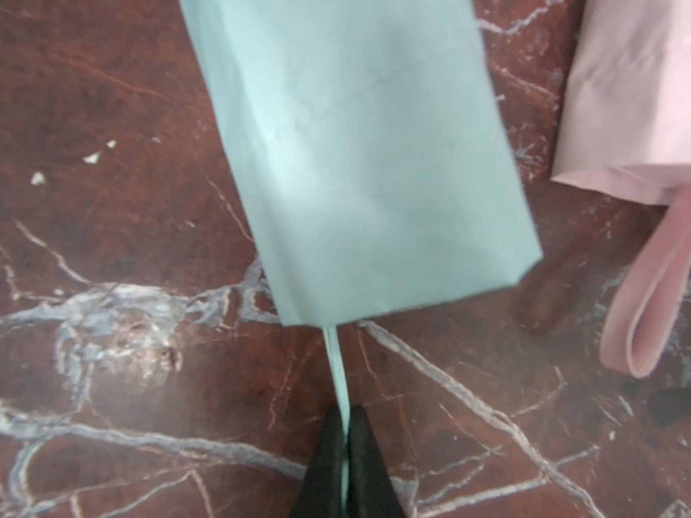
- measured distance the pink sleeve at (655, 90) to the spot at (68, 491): 7.8 in
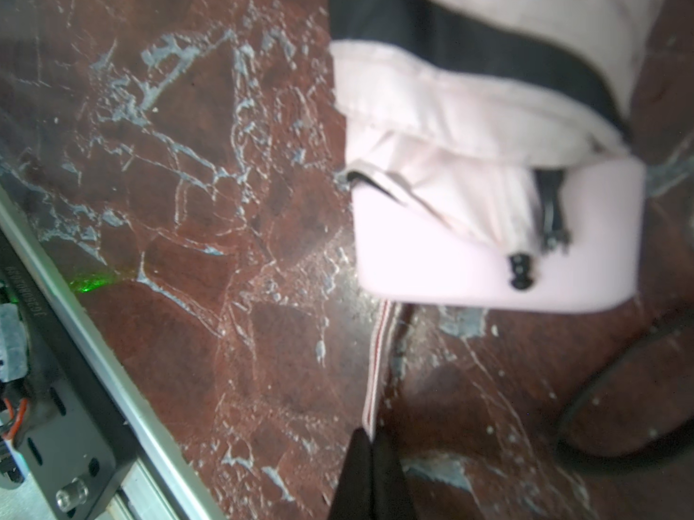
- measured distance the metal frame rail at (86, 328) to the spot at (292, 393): 4.8 in
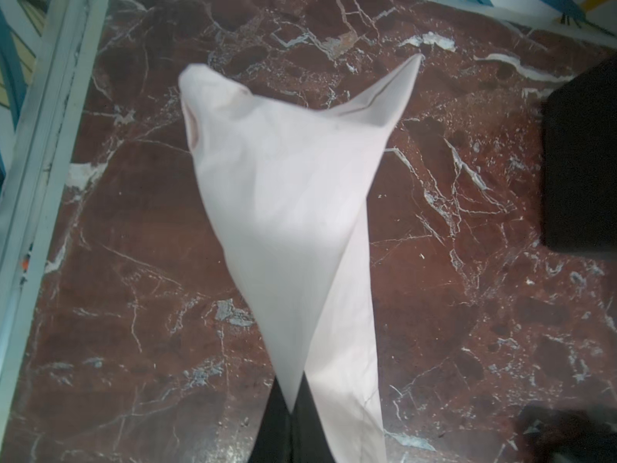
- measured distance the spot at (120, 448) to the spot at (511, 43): 18.4 in
